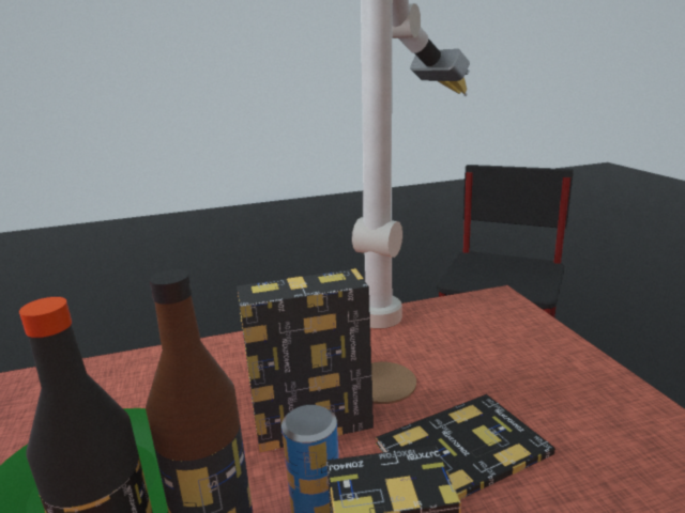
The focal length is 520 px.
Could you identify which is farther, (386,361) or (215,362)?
(386,361)

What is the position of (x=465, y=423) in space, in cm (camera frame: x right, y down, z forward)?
(15.7, 21.5, 66.7)

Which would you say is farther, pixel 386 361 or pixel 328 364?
pixel 386 361

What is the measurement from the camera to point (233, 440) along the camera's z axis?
45.6 cm

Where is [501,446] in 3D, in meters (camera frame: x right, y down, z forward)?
(0.191, 0.229, 0.626)

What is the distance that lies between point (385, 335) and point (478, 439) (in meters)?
0.296

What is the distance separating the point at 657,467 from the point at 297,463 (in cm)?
42.2

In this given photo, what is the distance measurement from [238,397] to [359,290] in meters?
0.284

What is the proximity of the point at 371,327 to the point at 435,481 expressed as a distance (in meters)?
0.535

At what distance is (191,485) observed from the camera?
17.44 inches

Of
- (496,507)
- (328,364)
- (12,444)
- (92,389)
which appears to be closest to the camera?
(92,389)

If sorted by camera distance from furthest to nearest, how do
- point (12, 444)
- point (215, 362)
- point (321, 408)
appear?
point (12, 444) → point (321, 408) → point (215, 362)

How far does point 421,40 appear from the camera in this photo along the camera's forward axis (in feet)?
3.476

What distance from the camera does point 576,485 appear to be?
578 millimetres

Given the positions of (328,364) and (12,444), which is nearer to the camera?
(328,364)

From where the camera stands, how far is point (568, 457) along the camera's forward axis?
24.30 inches

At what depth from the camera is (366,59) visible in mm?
791

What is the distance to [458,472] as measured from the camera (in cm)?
59.0

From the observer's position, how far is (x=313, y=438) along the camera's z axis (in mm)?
477

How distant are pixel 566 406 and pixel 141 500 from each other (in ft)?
1.781

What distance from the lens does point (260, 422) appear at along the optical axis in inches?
24.96

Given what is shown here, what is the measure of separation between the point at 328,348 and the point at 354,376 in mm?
56

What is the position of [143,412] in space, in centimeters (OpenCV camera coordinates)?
(-27.0, 21.2, 70.7)
